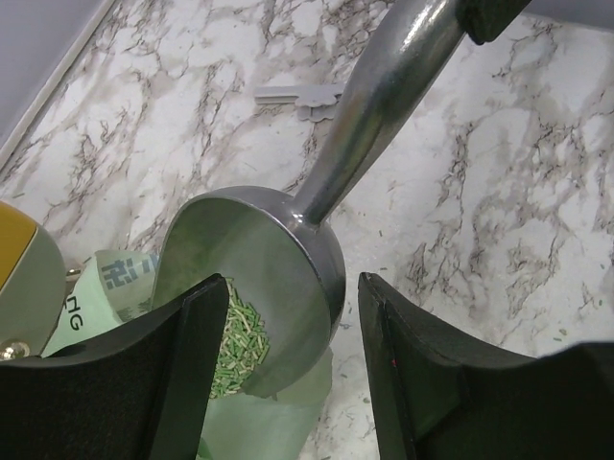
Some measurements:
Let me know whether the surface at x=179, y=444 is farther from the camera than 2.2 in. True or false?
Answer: True.
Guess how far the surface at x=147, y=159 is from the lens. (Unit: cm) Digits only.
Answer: 43.9
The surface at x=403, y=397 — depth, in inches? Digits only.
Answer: 3.2
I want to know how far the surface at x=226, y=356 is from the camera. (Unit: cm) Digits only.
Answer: 15.5
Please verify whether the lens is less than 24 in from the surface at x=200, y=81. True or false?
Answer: True.
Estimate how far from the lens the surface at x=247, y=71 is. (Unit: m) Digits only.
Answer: 0.454
